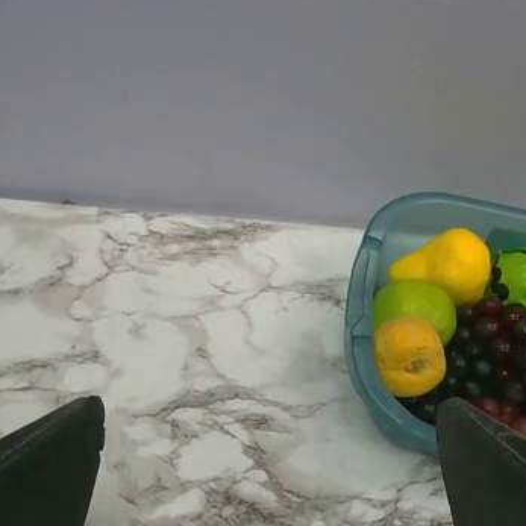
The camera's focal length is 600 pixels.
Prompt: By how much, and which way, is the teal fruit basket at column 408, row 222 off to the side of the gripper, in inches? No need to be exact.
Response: 4 inches to the right

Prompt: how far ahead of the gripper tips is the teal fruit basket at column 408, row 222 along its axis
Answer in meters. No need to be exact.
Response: 0.35 meters

